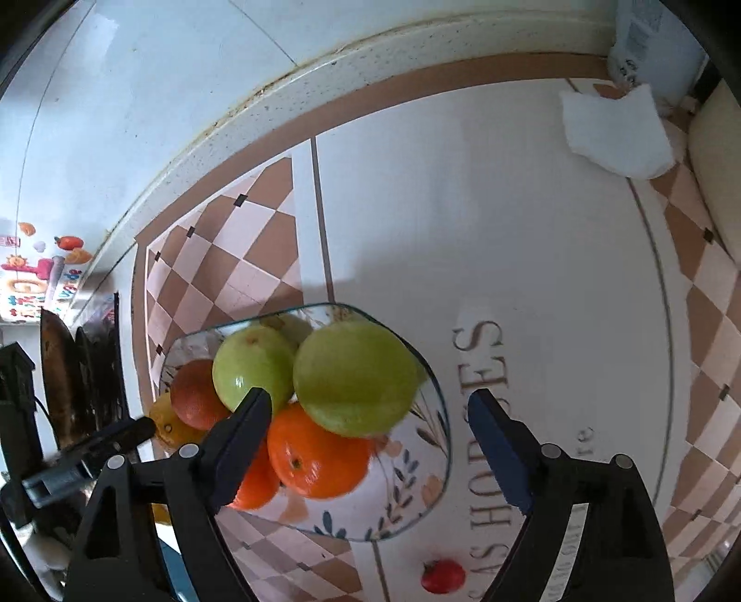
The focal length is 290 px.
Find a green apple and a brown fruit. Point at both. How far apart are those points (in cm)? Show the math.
Green apple: at (356, 379), depth ~ 11.7 cm
Brown fruit: at (197, 404), depth ~ 16.4 cm
Gap across the image ~ 11.8 cm
Depth gap = 16.4 - 11.7 = 4.7 cm
Distance = sqrt(gap across the image**2 + depth gap**2) = sqrt(11.8**2 + 4.7**2) = 12.7 cm
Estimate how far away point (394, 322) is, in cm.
17.7
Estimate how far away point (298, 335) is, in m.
0.173
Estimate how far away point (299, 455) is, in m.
0.132
